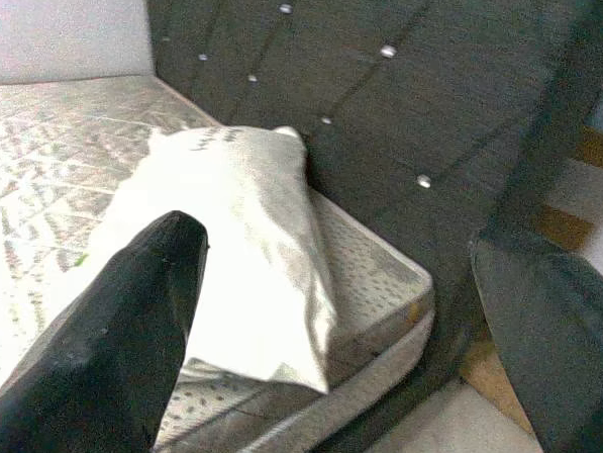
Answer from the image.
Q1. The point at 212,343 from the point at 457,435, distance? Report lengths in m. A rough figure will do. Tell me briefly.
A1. About 0.71m, straight-line.

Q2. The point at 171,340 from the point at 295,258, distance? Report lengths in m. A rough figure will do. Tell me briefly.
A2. About 0.42m, straight-line.

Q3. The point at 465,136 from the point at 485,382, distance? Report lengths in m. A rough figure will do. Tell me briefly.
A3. About 0.64m, straight-line.

